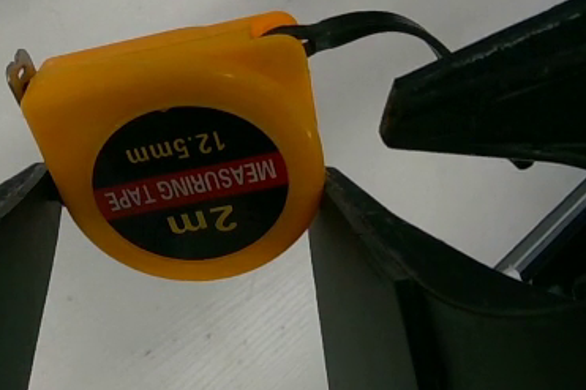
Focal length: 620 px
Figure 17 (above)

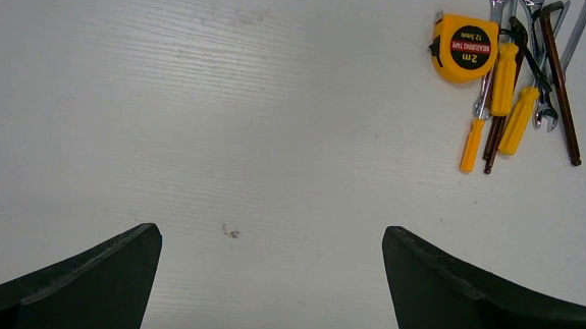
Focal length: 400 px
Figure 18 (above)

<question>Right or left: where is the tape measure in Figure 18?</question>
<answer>Right.</answer>
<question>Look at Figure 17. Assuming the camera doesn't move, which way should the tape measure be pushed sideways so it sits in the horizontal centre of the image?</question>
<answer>Right.</answer>
